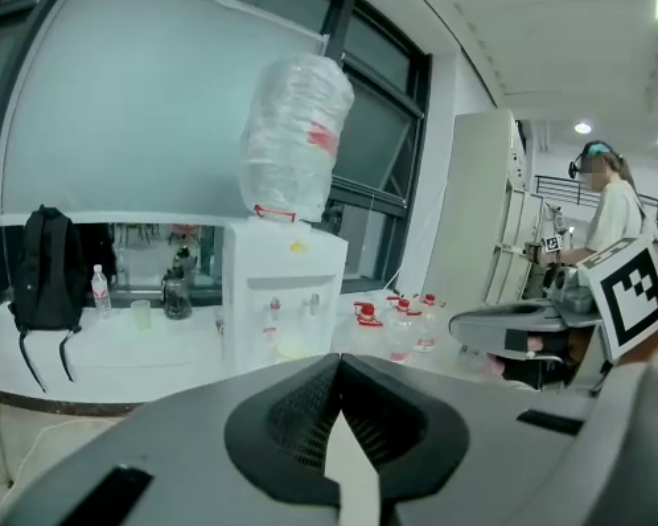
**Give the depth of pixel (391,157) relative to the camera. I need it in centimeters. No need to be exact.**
145 cm

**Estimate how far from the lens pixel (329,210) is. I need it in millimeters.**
1323 mm

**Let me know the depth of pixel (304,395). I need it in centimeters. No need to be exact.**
8 cm

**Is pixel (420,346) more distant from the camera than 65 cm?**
yes

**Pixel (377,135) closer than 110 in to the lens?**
yes

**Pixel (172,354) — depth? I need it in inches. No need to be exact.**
24 in

